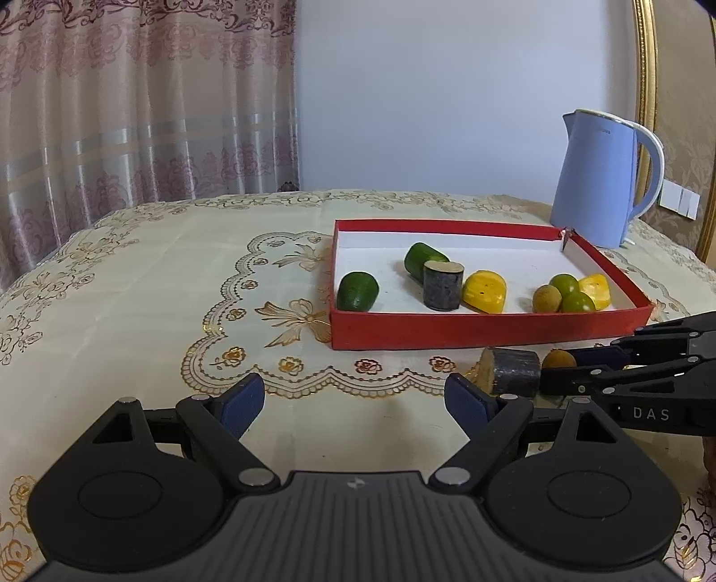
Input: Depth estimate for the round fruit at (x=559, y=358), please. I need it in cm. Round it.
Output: about 19 cm
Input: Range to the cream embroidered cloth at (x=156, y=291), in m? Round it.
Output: about 0.30 m
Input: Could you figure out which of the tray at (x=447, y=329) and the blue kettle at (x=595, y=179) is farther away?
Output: the blue kettle
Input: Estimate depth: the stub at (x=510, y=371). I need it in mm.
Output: about 182 mm
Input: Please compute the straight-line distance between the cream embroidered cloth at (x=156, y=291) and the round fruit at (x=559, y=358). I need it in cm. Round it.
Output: about 36 cm
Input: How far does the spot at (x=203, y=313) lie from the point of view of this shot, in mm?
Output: about 277 mm
